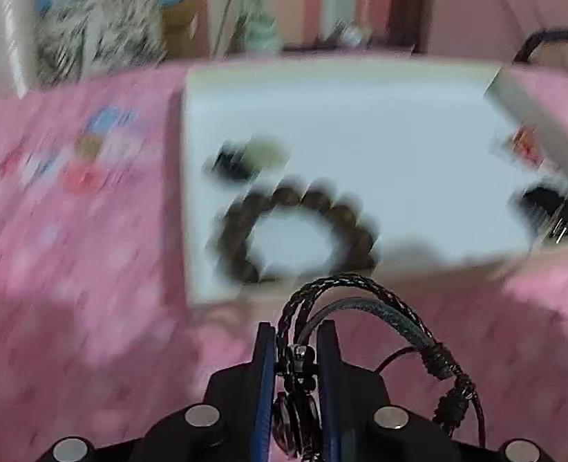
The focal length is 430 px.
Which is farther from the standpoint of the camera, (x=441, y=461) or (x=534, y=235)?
(x=534, y=235)

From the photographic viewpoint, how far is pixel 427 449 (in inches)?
2.52

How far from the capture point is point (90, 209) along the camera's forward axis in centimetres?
27.5

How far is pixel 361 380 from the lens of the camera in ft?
0.295

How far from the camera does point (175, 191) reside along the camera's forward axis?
0.948ft

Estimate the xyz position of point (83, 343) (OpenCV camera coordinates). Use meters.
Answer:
(-0.108, 0.060, 0.207)

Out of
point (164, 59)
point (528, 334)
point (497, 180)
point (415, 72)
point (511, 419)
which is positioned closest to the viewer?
point (511, 419)

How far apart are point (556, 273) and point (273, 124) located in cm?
24.7

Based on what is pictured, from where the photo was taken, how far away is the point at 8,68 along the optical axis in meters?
0.431

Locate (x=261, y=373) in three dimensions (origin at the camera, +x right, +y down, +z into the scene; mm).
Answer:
(-5, 32, 93)

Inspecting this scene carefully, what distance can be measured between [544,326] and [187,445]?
0.234 meters

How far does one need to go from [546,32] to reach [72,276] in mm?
1235

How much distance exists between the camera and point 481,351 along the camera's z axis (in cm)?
21.1

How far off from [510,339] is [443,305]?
0.046 meters

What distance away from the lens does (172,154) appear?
1.043 ft

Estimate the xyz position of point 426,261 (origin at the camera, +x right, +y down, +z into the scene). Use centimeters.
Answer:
(8.8, 1.9, 25.5)

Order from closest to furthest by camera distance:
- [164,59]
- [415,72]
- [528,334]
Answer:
[528,334], [415,72], [164,59]

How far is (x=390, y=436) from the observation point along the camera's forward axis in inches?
2.69

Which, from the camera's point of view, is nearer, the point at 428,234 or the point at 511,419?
the point at 511,419

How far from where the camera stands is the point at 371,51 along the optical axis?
1.015m

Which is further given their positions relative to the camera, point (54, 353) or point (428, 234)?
point (428, 234)

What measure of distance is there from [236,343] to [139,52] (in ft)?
1.851

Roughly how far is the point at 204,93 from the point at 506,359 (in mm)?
317
